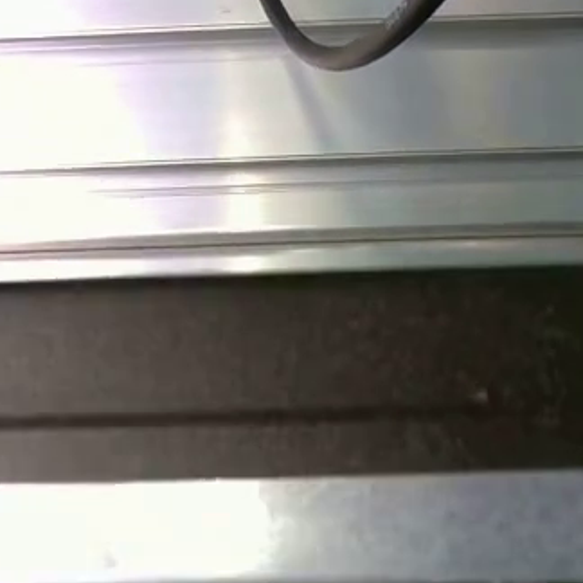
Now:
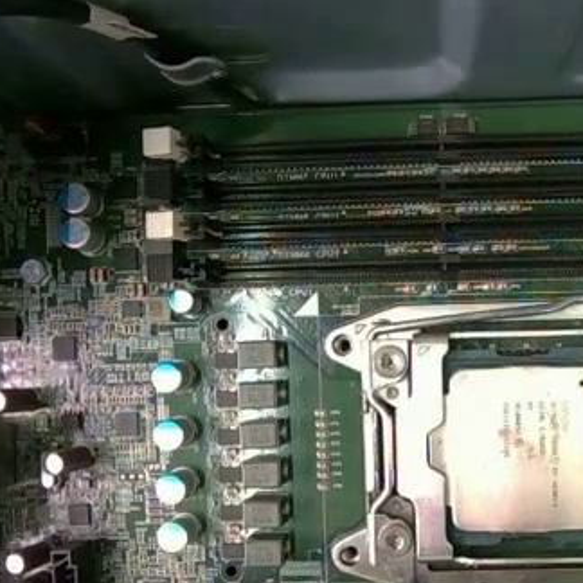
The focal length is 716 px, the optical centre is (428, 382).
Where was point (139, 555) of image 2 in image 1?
out of view
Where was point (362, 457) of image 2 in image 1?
out of view
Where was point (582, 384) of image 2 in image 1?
out of view
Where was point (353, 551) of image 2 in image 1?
out of view
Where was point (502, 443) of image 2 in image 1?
out of view
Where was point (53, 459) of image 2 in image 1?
out of view
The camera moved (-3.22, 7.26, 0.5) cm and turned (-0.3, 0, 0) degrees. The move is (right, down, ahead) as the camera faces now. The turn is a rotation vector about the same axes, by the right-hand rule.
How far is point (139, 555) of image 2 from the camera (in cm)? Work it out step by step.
Match in image 1: out of view, so can't triangulate
Depth ≈ 19.3 cm
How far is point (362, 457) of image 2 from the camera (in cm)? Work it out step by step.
Match in image 1: out of view, so can't triangulate
Depth ≈ 19.0 cm
